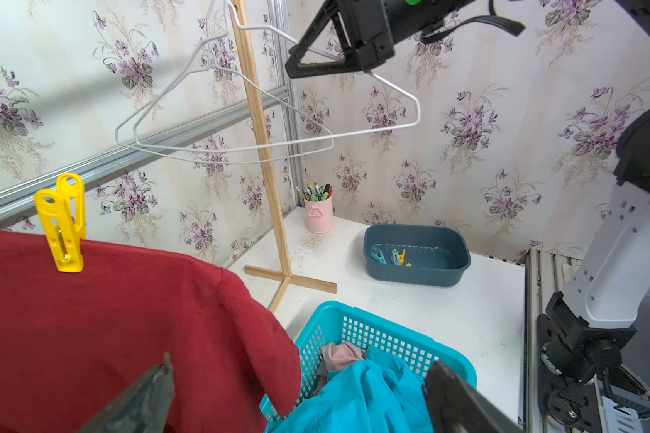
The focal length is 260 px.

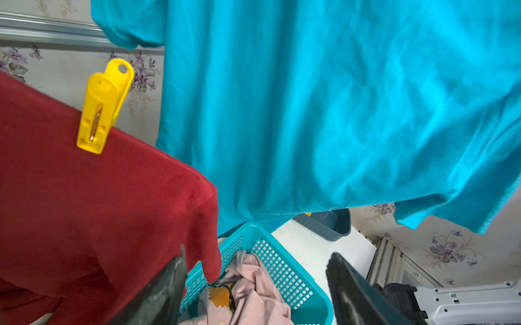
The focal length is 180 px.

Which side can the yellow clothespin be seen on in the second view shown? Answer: left
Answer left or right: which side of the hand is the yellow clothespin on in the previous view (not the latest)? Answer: left
